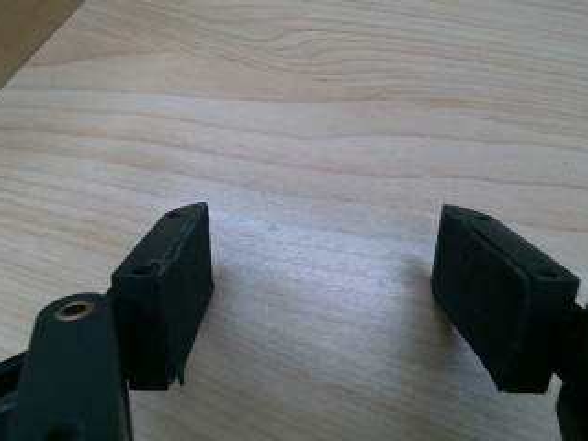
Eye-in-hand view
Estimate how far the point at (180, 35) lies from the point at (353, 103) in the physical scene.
7.5cm
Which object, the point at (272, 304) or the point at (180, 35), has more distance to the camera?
The point at (180, 35)
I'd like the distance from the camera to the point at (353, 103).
13.9cm
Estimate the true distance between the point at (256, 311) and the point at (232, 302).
0.7cm
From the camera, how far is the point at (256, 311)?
10.3cm
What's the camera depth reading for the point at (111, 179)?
12.3cm
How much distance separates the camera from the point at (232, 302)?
10.5cm
